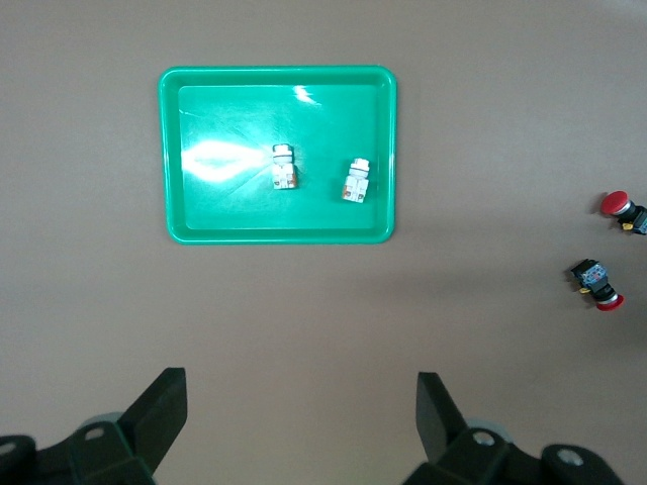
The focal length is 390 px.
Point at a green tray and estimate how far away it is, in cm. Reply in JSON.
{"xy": [223, 115], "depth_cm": 57.8}
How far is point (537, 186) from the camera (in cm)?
59.9
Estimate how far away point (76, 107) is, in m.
0.573
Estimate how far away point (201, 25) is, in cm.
55.7
